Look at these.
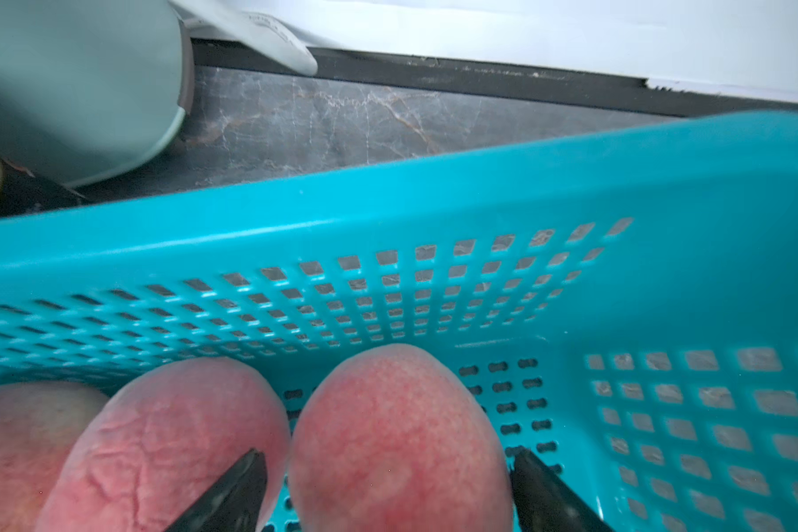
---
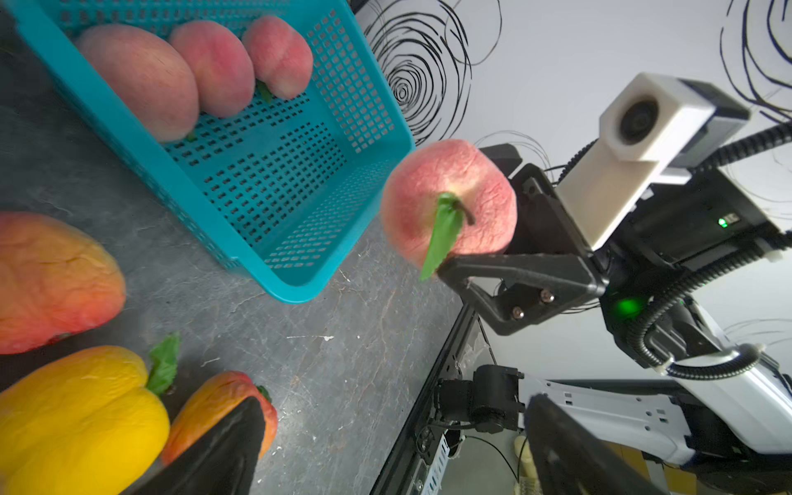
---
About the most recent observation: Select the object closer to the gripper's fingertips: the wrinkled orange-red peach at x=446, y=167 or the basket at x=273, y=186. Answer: The wrinkled orange-red peach.
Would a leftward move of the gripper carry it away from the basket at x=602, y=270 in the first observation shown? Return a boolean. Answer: True
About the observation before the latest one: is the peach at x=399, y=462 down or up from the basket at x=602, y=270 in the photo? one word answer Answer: Down.
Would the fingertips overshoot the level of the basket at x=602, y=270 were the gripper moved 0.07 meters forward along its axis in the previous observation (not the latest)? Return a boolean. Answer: True
